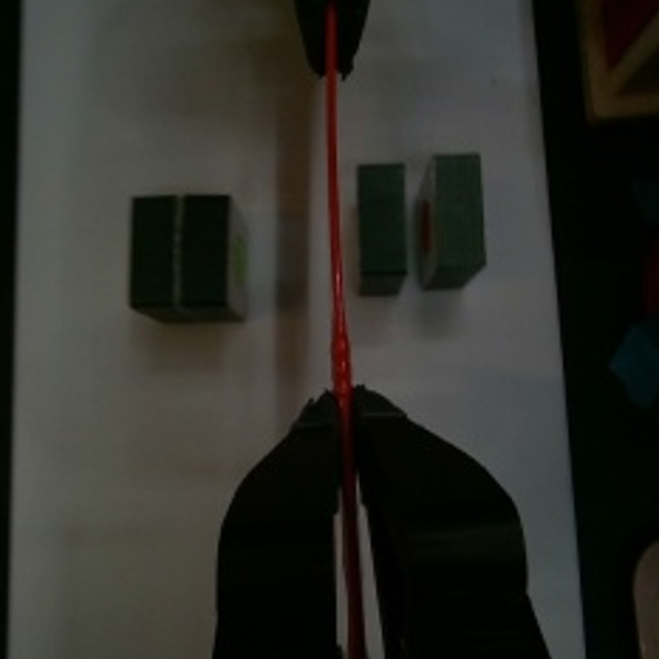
Please report the distance between the lens and pixel (x=363, y=250).
17.9 centimeters
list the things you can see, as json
["black gripper jaws", "thin red strand", "dark green blocks", "white surface", "black pointed object at the top", "blue object at the right edge", "wooden-edged object in the top right corner"]
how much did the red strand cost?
can't tell from a photo
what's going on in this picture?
a black gripper holds a thin red cable-like strand over a white surface with some dark green blocks on either side of it.
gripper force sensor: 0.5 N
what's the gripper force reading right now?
the gripper force reads 0.5 N.
